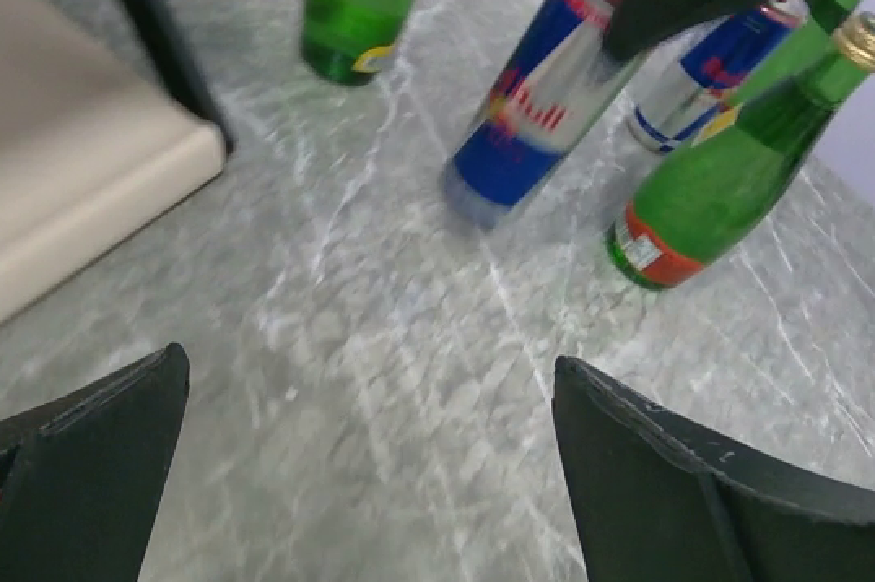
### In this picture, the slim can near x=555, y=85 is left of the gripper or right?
right

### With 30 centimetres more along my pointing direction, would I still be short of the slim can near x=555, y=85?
no

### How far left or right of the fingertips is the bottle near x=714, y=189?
right: 19 centimetres

